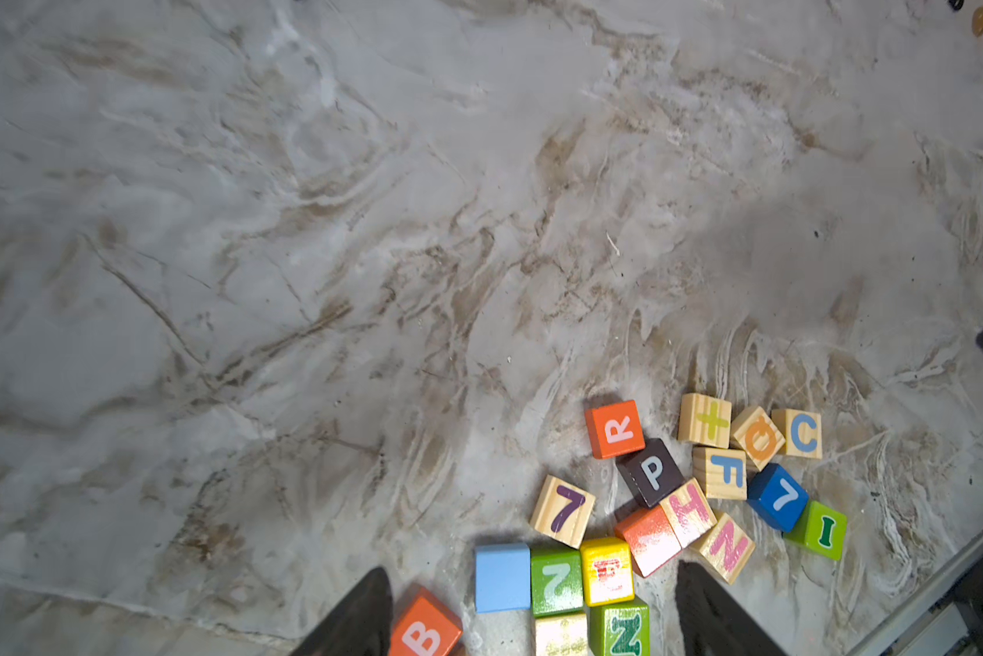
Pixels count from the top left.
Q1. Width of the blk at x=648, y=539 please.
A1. About 2.8 centimeters.

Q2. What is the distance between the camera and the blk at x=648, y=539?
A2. Around 23.6 centimeters.

